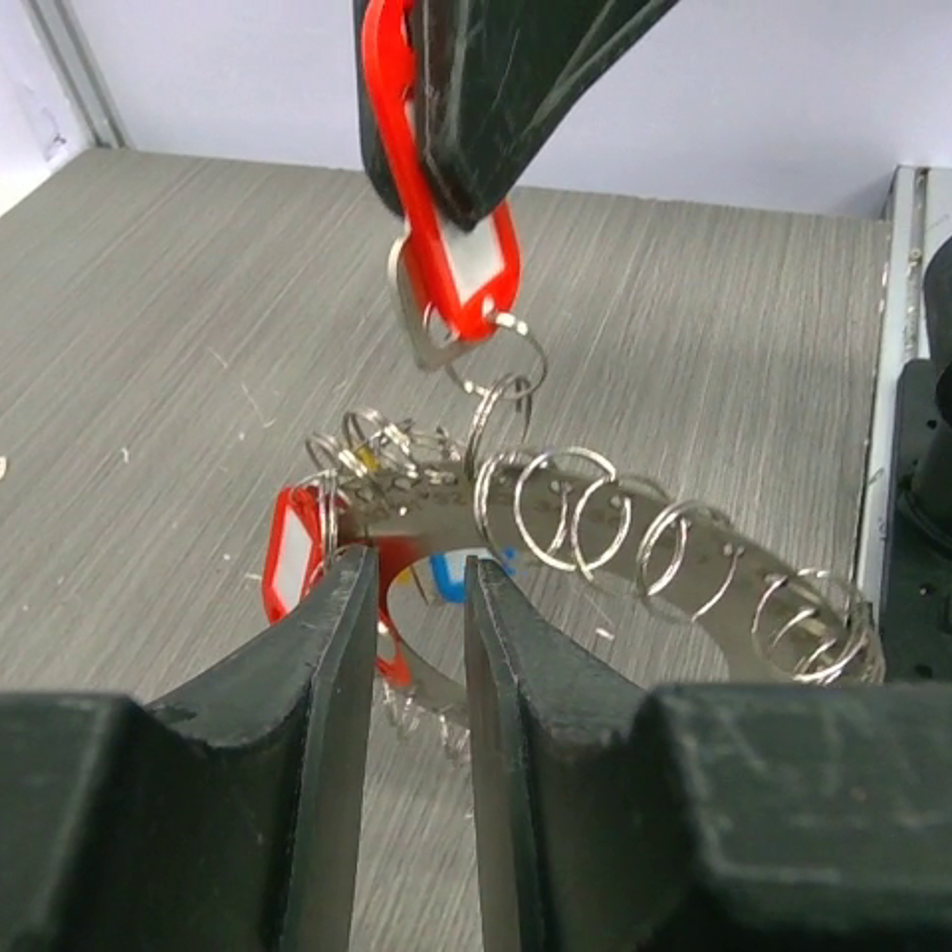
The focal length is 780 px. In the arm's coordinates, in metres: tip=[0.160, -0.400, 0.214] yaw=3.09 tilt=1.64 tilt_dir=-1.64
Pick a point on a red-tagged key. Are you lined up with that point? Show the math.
Red-tagged key: at (465, 272)
Spot straight below the gripper: (498, 878)
Error right in the picture: about 0.017 m (measured parallel to the ground, though from here the point appears left of the landing spot)
Error up in the picture: about 0.007 m
Picture right, in the arm's axes = (cos(yaw), sin(yaw)) = (cos(3.09), sin(3.09)) = (-0.999, 0.052)
Picture up, in the arm's axes = (-sin(yaw), cos(yaw)) = (-0.052, -0.999)
Move = error right * picture right + error up * picture up = 0.017 * (-0.999, 0.052) + 0.007 * (-0.052, -0.999) = (-0.017, -0.006) m
Target = tip + move = (0.160, -0.400) + (-0.017, -0.006) = (0.143, -0.406) m
Length of the move = sqrt((-0.017)^2 + (-0.006)^2) = 0.018 m
Lined up (within 0.02 m)? 0.018 < 0.02, so yes
